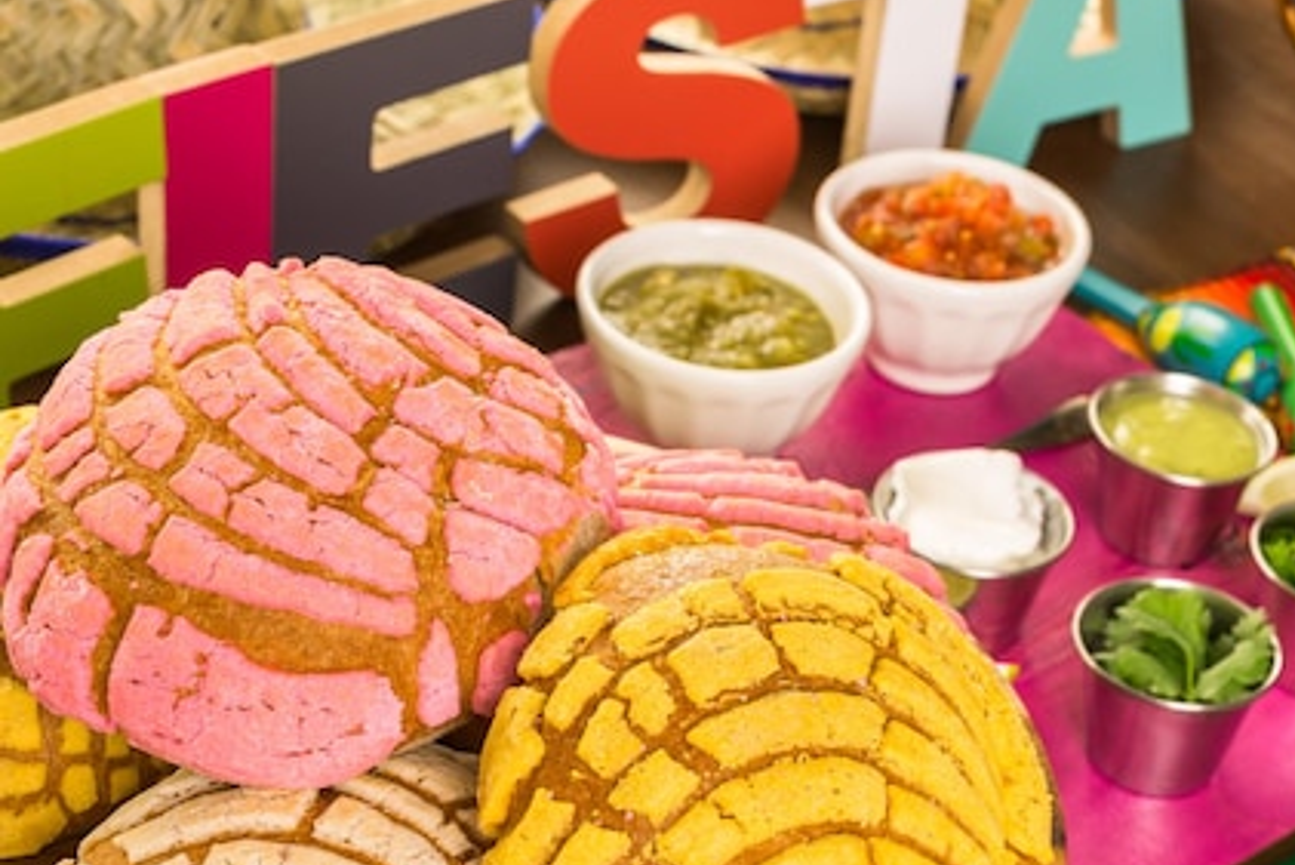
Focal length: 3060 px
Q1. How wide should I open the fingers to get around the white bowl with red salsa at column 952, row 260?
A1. 8 centimetres.

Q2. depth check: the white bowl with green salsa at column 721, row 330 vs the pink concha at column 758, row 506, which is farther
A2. The white bowl with green salsa.

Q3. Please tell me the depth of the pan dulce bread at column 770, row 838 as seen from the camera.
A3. 61 centimetres.

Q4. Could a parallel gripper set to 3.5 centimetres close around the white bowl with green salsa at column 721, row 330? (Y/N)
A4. N.

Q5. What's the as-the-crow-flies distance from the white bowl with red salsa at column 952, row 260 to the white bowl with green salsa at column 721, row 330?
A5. 8 centimetres.

